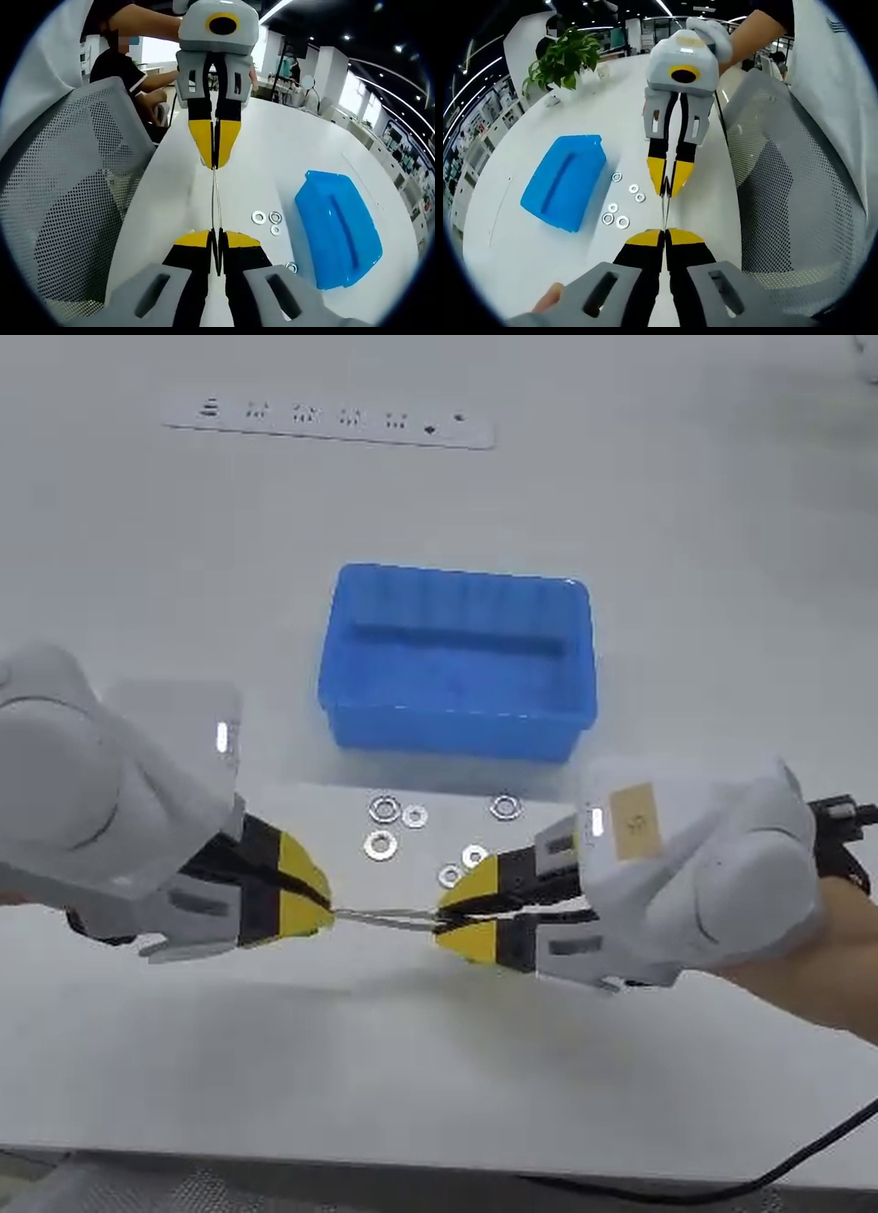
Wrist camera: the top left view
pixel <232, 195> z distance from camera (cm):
19.7
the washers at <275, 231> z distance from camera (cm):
16.0
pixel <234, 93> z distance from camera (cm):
12.7
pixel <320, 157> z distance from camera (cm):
32.2
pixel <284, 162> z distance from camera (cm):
27.7
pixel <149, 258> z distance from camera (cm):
11.4
